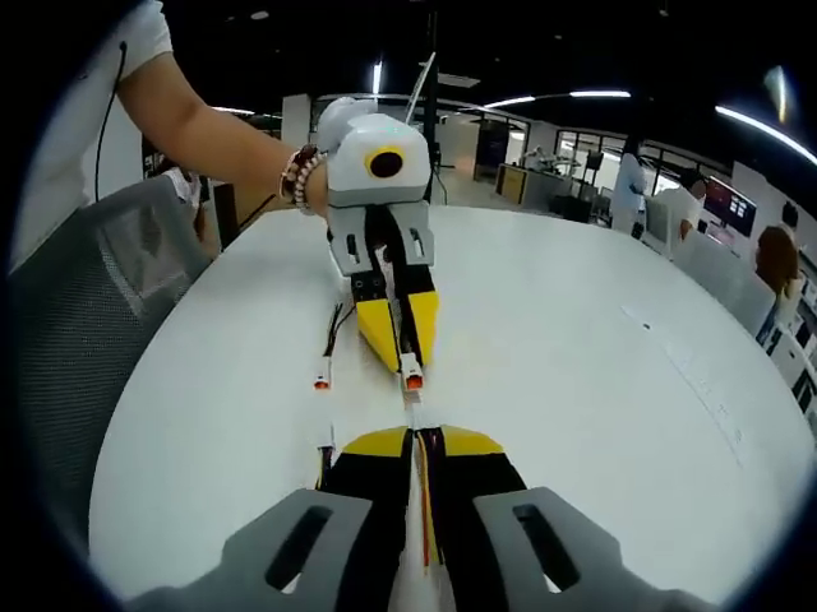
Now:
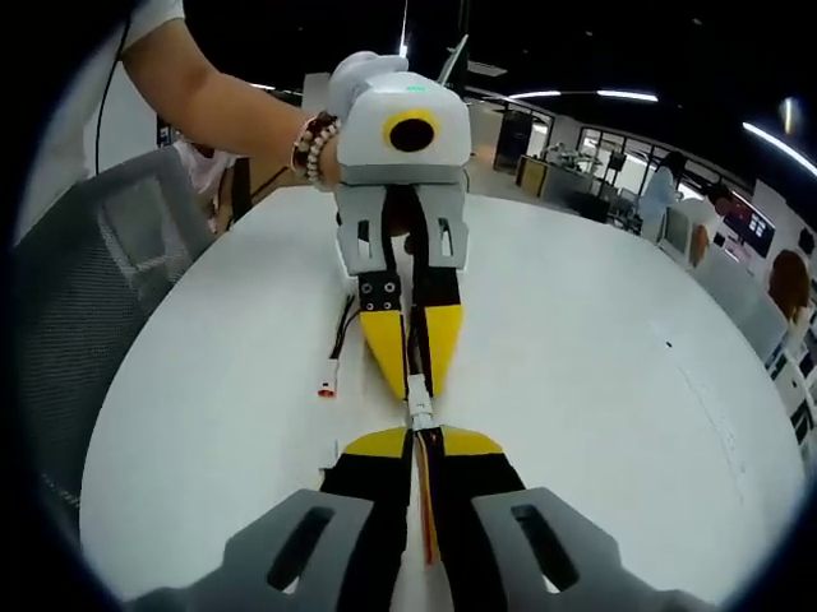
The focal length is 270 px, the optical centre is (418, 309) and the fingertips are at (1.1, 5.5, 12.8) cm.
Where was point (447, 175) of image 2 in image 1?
[415, 194]
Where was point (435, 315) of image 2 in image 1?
[417, 301]
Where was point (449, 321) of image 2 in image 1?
[429, 306]
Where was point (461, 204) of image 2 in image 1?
[426, 216]
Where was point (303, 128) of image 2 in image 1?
[290, 160]
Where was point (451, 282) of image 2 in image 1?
[425, 275]
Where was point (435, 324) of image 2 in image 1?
[418, 309]
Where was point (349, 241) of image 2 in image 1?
[340, 250]
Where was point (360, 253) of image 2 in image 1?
[350, 259]
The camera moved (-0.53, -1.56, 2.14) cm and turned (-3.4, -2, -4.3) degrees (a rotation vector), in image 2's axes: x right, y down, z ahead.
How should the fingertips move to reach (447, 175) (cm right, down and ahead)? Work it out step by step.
Match in image 1: (415, 194)
Lens distortion: too large to triangulate
Depth: about 14.8 cm
Right of the camera: about 1.8 cm
Down from the camera: about -8.1 cm
Offset = (right, down, depth) - fingertips = (1.8, -8.1, 14.8) - (1.1, 5.5, 12.8) = (0.7, -13.6, 2.0) cm
If I closed now, would that point be between the fingertips? no
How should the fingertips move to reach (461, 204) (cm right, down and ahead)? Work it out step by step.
Match in image 1: (426, 216)
Lens distortion: too large to triangulate
Depth: about 16.0 cm
Right of the camera: about 2.7 cm
Down from the camera: about -6.7 cm
Offset = (right, down, depth) - fingertips = (2.7, -6.7, 16.0) - (1.1, 5.5, 12.8) = (1.6, -12.2, 3.2) cm
If I closed now, would that point be between the fingertips? no
